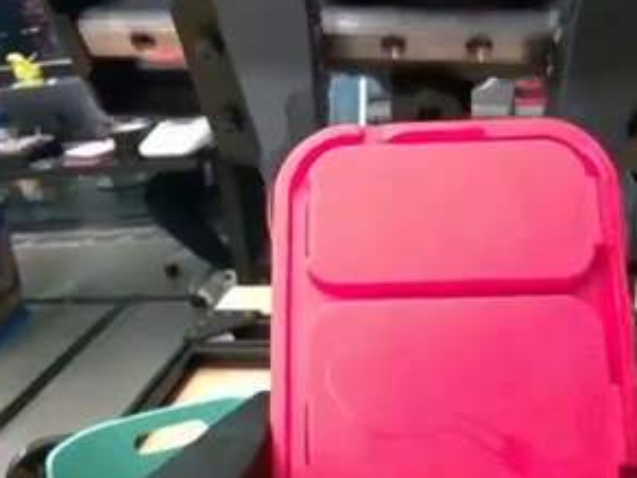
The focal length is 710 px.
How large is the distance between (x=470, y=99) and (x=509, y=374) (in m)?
0.111

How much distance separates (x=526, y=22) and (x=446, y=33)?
0.018 metres

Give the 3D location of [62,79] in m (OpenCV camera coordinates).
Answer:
(-0.749, -0.463, 2.180)

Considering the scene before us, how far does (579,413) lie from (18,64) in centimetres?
251.2

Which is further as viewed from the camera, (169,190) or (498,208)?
(169,190)

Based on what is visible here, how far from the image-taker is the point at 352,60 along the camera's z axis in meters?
0.173

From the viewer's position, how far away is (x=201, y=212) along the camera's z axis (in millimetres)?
2477

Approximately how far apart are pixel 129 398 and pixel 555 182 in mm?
2343

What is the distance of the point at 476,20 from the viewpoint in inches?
6.33

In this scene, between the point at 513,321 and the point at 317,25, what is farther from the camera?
the point at 317,25

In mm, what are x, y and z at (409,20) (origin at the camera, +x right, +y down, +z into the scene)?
(21, -49, 163)

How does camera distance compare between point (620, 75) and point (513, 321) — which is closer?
point (513, 321)

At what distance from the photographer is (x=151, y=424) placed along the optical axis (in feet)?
1.489

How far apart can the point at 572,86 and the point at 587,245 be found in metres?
0.065

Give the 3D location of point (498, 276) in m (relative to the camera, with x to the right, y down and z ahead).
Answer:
(0.023, 0.005, 0.088)

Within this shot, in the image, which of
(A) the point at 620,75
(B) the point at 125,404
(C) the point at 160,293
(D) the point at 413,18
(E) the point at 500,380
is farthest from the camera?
(C) the point at 160,293

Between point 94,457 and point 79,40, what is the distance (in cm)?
33.2

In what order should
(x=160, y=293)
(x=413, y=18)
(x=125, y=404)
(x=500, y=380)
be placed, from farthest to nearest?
(x=160, y=293) → (x=125, y=404) → (x=413, y=18) → (x=500, y=380)

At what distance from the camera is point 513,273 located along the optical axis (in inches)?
3.45

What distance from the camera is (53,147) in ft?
6.930

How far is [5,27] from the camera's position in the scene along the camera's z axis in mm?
3278

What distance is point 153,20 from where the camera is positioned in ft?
0.561

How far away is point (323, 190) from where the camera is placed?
0.095m
